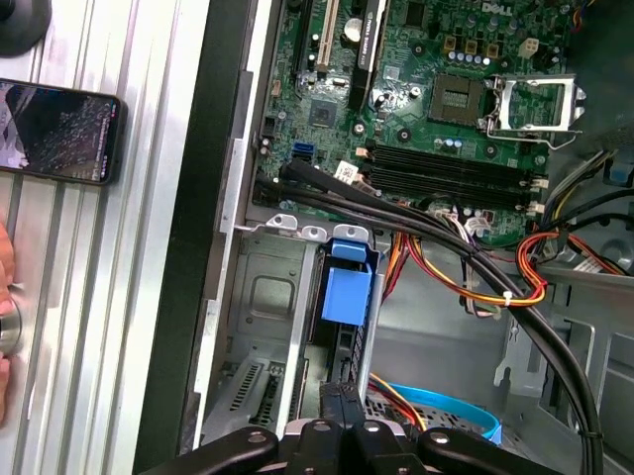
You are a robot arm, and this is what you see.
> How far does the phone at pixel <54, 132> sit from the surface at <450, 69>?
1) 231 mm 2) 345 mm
2)
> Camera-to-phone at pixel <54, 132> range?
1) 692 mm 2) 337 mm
2)
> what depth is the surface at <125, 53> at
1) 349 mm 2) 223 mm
1)
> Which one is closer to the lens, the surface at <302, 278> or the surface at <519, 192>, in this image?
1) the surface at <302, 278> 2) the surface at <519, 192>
1)
